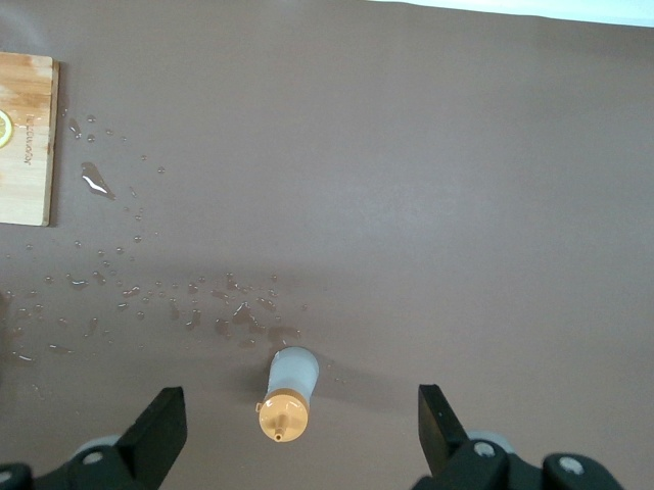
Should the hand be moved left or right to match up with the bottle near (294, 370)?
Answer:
My answer: left.
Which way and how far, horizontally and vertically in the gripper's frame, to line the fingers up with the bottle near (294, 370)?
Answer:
Move the gripper 30 mm to the left and 136 mm down.
